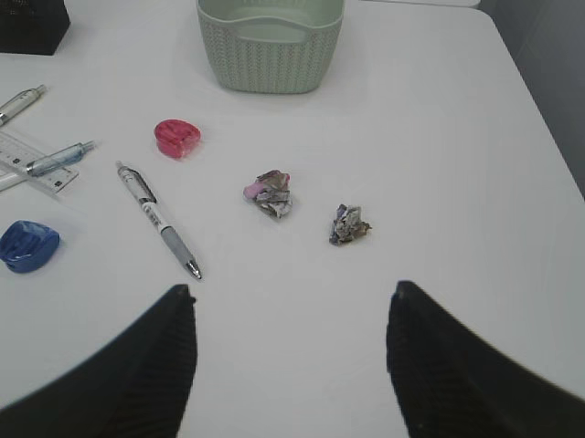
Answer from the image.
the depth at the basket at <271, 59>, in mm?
Around 460 mm.
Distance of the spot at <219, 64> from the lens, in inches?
Around 18.7 in.
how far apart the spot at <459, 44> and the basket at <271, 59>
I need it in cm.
Around 28.8 cm.
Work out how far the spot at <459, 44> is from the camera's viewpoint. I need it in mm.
Around 601 mm.
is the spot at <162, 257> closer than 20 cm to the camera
No.
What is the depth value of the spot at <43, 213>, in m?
Around 0.390 m.
